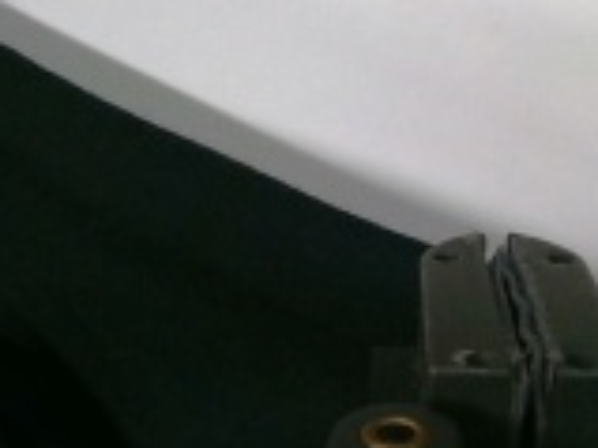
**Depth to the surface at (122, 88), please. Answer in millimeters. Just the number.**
281

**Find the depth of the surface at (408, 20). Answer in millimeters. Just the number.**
249

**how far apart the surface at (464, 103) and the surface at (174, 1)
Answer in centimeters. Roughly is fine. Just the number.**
12

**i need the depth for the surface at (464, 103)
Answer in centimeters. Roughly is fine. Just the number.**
23

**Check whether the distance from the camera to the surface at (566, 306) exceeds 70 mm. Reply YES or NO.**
YES

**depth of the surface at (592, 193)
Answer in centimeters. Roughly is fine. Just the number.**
20

